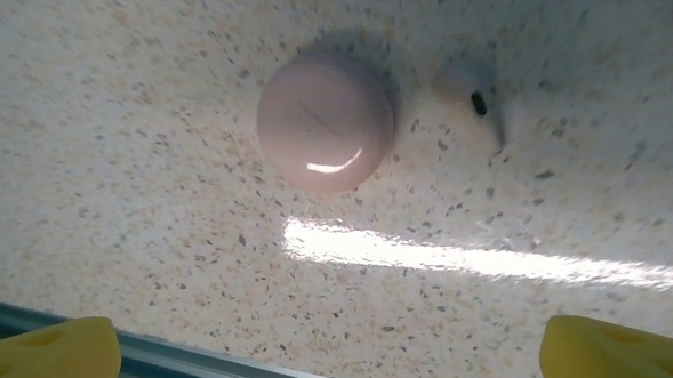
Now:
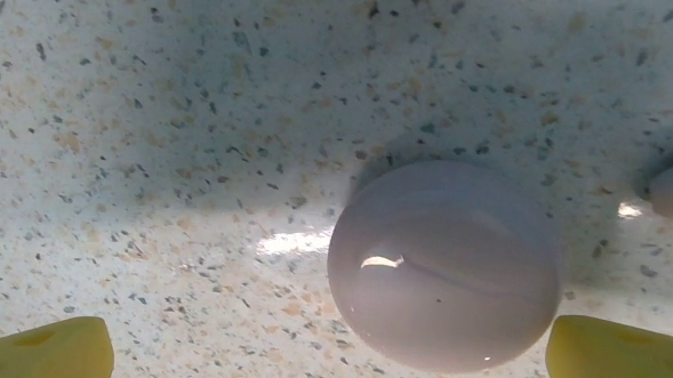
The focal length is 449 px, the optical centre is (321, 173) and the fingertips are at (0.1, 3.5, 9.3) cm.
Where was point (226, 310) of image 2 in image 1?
[192, 146]
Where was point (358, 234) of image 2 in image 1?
[270, 95]
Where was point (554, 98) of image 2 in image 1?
[392, 19]
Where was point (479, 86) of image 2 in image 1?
[351, 6]
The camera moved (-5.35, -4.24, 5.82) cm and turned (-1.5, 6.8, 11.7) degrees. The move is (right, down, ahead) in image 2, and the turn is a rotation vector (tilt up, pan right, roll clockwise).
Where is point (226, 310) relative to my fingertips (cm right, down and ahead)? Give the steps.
Same point in image 1: (192, 146)
Lens distortion: small
Corrected for the turn = (192, 146) rotated by (1.5, -6.8, -11.7) degrees = (128, 166)
Shift in y = 166 - 310 = -144 px
Pixels from centre = 166 - 173 = -7 px
Depth = (focal length × move down - pixels from centre × move ahead) / shift = (449 × (-4.24) - (-7) × 5.82) / (-144) = (-1903.76 - (-40.74)) / (-144) = -1863.02 / (-144) = 12.9 cm
Right of the camera = (x - centre x) × depth / focal length = (226 - 321) × 12.9 / 449 = -2.7 cm
Down from the camera = (y - centre y) × depth / focal length = (310 - 173) × 12.9 / 449 = 3.9 cm
From the fingertips = (right, down, depth) - fingertips = (-2.7, 3.9, 12.9) - (0.1, 3.5, 9.3) = (-2.8, 0.4, 3.6) cm
Is that point where the fingertips would close? no
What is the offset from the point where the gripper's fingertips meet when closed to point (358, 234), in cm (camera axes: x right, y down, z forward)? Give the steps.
Same point in image 1: (270, 95)
Lens distortion: small
Corrected for the turn = (270, 95) rotated by (1.5, -6.8, -11.7) degrees = (198, 99)
Shift in x = 198 - 358 = -160 px
Pixels from centre = 198 - 321 = -123 px
Depth = (focal length × move right - pixels from centre × move ahead) / shift = (449 × (-5.35) - (-123) × 5.82) / (-160) = (-2402.15 - (-715.86)) / (-160) = -1686.29 / (-160) = 10.5 cm
Right of the camera = (x - centre x) × depth / focal length = (358 - 321) × 10.5 / 449 = 0.9 cm
Down from the camera = (y - centre y) × depth / focal length = (234 - 173) × 10.5 / 449 = 1.4 cm
From the fingertips = (right, down, depth) - fingertips = (0.9, 1.4, 10.5) - (0.1, 3.5, 9.3) = (0.8, -2.1, 1.2) cm
Is that point where the fingertips would close? no
